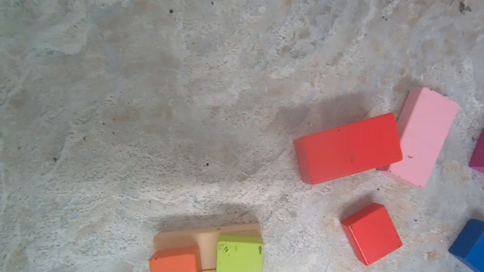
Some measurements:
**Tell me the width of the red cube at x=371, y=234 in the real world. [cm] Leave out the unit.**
3.2

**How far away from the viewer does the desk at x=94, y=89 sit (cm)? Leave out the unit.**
18.2

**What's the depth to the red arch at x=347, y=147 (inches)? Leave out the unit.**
6.3

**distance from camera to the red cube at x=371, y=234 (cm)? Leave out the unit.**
17.7

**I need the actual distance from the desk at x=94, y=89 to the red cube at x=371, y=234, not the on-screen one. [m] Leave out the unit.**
0.216

